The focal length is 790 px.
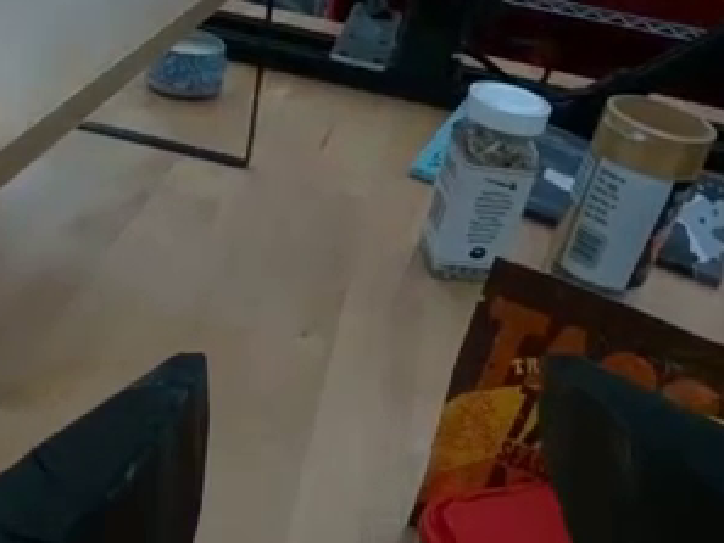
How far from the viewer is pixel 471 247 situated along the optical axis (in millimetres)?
453

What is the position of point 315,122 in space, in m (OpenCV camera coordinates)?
(-0.037, -0.116, 0.614)

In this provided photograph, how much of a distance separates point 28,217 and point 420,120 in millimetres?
344

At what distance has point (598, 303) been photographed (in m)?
0.242

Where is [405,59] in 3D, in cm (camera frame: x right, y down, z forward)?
(3.7, -18.3, 68.0)

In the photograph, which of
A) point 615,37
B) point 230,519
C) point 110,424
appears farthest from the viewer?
point 615,37

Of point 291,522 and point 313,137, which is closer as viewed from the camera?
point 291,522

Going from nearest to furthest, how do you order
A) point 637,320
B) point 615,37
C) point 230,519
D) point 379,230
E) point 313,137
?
point 637,320, point 230,519, point 379,230, point 313,137, point 615,37

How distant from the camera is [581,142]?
668mm

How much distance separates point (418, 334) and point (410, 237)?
97 mm

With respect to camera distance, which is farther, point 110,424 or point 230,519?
point 230,519

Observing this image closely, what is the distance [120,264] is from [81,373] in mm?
88

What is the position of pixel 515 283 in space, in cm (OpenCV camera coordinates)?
(4.7, 0.4, 25.0)

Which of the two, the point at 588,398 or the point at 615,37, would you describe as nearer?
the point at 588,398

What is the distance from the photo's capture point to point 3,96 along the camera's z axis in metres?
0.224

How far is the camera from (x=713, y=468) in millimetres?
74

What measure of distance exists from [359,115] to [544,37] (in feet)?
4.612

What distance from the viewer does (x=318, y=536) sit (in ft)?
0.984

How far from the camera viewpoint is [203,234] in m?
0.453

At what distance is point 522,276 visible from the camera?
24.8 centimetres

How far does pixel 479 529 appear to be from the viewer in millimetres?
215

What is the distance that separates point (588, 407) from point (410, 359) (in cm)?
30.7

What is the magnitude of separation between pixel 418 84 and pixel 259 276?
324 millimetres
